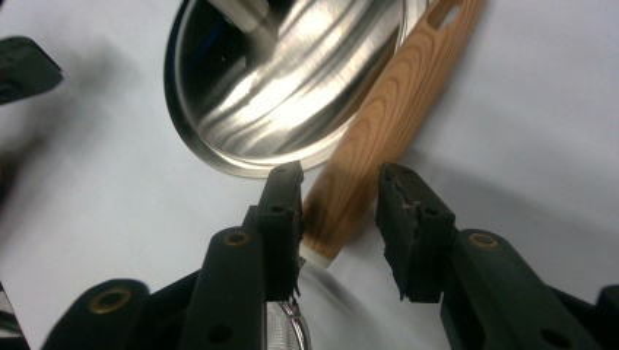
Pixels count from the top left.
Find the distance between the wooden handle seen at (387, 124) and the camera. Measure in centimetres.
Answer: 9.9 cm
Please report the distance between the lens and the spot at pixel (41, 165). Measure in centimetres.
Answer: 23.3 cm
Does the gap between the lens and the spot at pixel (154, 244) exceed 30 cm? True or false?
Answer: false
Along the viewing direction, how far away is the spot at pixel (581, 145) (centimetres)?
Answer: 10.4 cm
